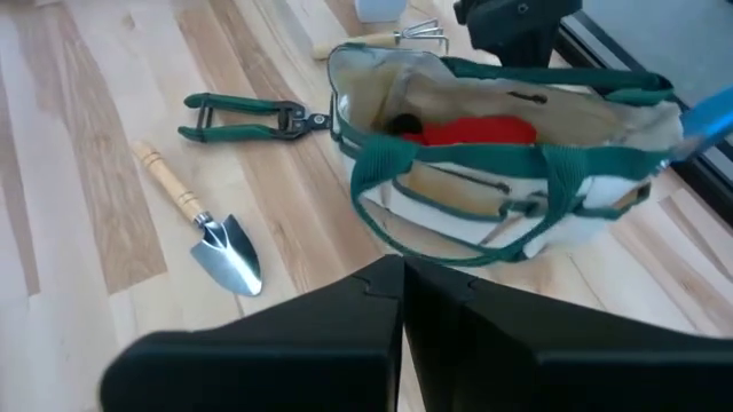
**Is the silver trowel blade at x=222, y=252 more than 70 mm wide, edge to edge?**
No.

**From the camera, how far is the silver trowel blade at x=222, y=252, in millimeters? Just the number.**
307

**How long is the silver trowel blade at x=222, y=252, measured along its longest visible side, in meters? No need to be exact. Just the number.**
0.07

